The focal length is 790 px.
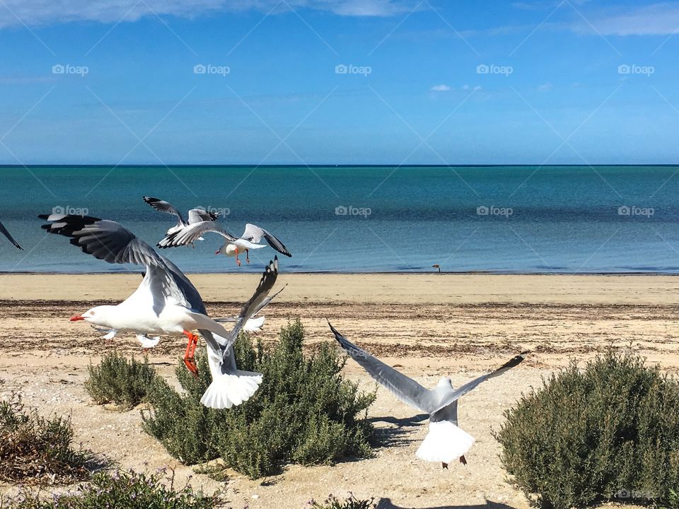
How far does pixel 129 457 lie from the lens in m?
7.72

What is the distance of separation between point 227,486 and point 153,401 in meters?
1.71

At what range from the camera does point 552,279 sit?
23891 mm

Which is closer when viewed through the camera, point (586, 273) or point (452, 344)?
point (452, 344)

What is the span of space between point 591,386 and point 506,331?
7702 mm

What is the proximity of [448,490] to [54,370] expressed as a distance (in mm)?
6683

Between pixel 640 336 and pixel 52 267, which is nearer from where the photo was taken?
pixel 640 336

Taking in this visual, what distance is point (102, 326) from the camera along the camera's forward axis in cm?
425

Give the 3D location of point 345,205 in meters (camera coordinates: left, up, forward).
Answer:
(-0.52, 4.28, 69.06)

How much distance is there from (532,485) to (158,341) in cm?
340

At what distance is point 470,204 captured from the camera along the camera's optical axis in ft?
231

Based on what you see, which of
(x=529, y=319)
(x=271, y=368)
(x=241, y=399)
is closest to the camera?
(x=241, y=399)

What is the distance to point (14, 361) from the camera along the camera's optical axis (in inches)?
474

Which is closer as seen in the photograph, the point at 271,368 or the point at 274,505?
the point at 274,505

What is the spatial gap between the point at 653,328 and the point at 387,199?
61.1 m

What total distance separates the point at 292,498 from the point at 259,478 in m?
0.47

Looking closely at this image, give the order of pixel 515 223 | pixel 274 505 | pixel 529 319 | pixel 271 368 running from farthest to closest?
pixel 515 223 → pixel 529 319 → pixel 271 368 → pixel 274 505

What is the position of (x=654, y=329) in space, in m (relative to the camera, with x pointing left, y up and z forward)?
(-6.09, -1.44, 15.36)

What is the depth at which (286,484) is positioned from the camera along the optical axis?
7.02 metres

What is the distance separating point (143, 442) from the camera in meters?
8.12

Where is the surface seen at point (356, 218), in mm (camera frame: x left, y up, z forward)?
(-1132, 2480, 54062)

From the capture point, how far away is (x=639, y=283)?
2291 cm

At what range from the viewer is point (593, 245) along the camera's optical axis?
36375mm
